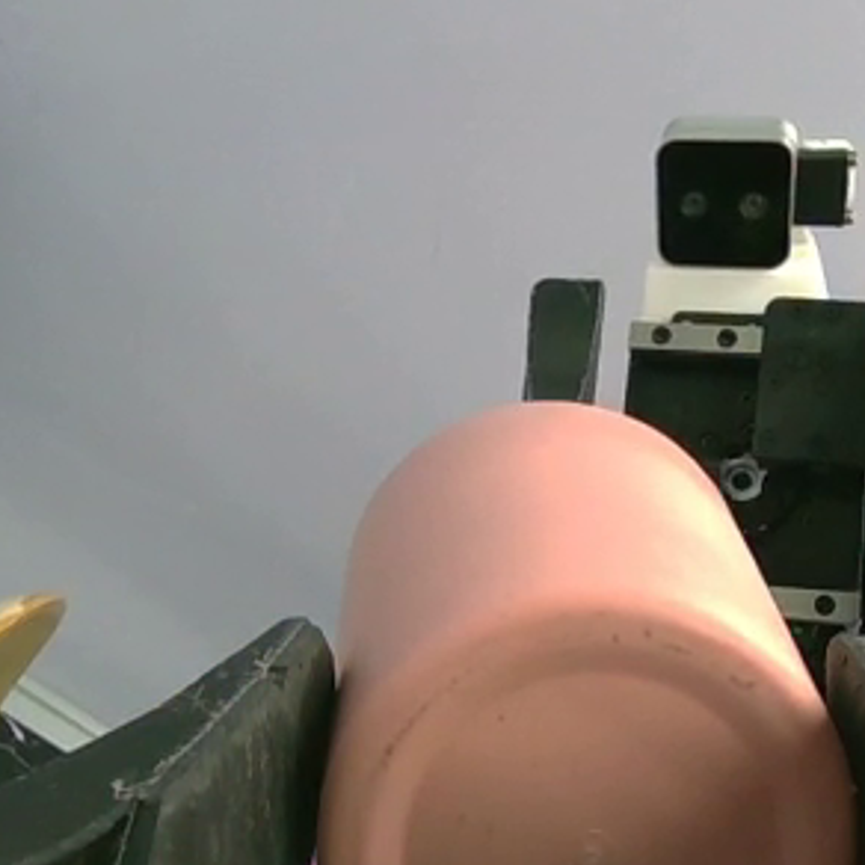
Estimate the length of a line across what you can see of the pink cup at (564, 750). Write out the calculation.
True size ≈ 5.4 cm
Edges: (339, 728), (849, 779)
Size in pixels = √((849 − 339)² + (779 − 728)²) = 513 px
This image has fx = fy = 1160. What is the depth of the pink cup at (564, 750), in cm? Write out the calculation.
Distance = focal length × true size / size in pixels = 1160 × 5.4 / 513 = 12.2 cm
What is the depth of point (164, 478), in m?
0.796
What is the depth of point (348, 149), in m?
0.707
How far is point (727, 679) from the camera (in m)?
0.117
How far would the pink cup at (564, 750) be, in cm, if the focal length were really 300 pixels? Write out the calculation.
Distance = focal length × true size / size in pixels = 300 × 5.4 / 513 = 3.2 cm
